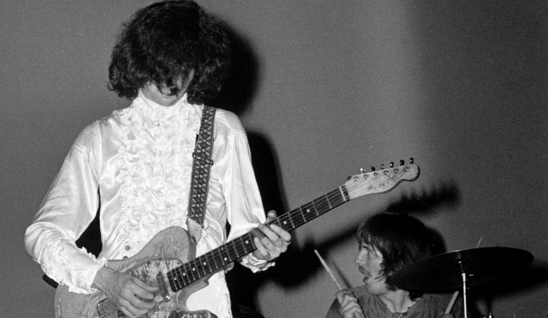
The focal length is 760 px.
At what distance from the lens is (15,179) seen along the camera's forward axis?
12.5 feet

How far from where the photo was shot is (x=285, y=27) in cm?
418

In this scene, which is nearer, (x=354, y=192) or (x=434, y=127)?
(x=354, y=192)

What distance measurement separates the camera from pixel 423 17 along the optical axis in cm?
411

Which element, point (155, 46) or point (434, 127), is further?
point (434, 127)

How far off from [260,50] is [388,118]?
788 mm

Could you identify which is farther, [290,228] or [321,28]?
[321,28]

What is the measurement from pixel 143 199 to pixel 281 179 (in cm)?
173

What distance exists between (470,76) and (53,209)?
243cm

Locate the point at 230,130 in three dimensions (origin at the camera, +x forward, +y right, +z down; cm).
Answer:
(262, -15, -10)

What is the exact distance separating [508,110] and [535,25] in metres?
0.46

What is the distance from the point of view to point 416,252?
321 centimetres

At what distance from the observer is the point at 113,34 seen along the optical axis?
399cm

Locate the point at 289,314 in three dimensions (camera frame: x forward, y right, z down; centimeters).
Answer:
(410, 8, 83)

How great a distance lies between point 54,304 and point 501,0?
9.25 feet

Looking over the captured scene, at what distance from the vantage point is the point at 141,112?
8.61ft

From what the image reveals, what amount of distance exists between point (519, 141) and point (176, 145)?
2126mm

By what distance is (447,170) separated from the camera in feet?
13.3

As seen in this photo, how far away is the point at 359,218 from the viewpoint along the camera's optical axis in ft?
13.5

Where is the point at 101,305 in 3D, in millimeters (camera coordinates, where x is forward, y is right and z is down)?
(2373, -535, 455)

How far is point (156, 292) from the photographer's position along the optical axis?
2330 millimetres
